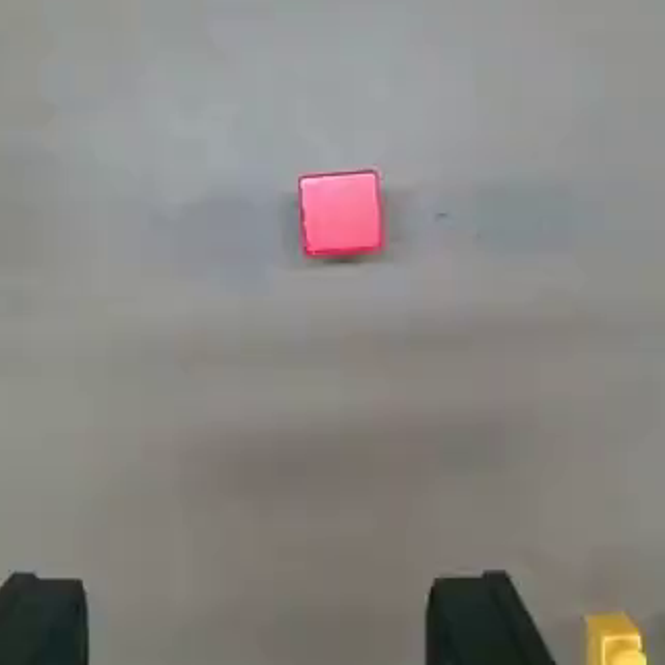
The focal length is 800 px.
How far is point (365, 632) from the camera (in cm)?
65.7
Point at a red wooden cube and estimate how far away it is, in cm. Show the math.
Position in the image: (338, 212)
Endpoints: (338, 173), (343, 258)
Apparent span = √((343 − 338)² + (258 − 173)²) = 85 px
True span ≈ 5.3 cm
Depth = focal length × true span ÷ apparent span = 800 × 5.3 ÷ 85 = 49.9 cm
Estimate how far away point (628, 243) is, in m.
0.609
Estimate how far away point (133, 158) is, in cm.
59.5
